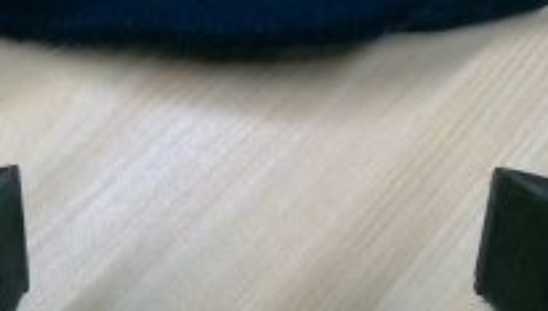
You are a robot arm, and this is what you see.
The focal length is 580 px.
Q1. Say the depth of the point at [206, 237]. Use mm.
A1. 127 millimeters

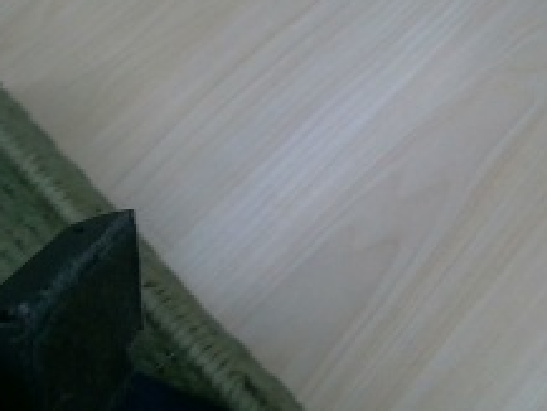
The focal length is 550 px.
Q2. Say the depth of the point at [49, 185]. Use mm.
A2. 176 millimeters

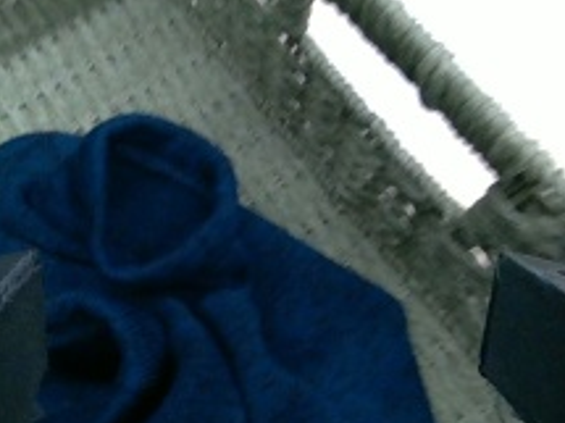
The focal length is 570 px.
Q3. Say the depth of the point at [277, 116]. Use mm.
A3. 259 millimeters

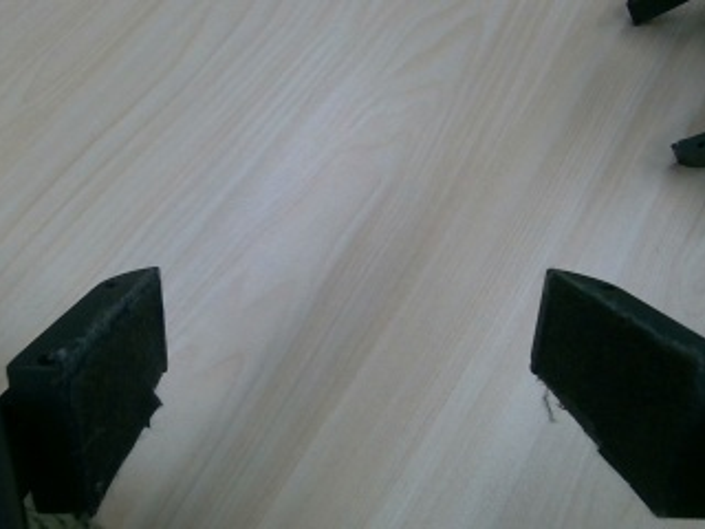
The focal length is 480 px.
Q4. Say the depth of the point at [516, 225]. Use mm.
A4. 252 millimeters

